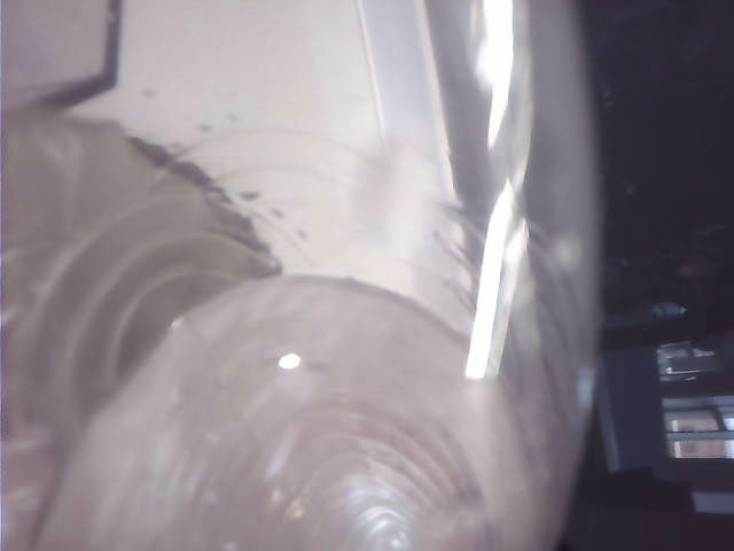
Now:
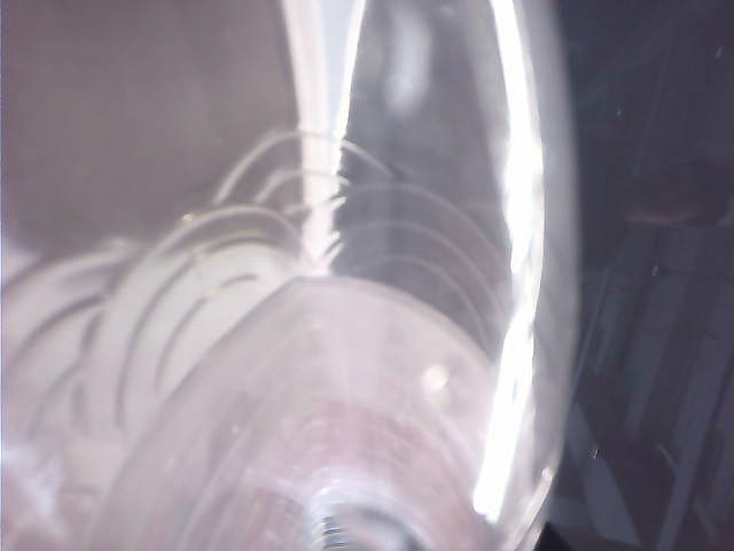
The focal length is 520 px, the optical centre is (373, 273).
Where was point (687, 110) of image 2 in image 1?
out of view
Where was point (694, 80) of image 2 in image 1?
out of view
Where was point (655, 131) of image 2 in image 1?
out of view
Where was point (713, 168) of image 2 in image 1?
out of view
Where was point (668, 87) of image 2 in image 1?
out of view
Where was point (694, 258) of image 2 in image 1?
out of view
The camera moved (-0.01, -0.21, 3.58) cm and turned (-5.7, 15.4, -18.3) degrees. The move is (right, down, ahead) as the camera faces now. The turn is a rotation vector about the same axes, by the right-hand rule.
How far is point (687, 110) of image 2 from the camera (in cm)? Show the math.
Match in image 1: out of view, so can't triangulate
Depth ≈ 38.3 cm
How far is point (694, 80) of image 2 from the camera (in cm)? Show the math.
Match in image 1: out of view, so can't triangulate
Depth ≈ 37.8 cm
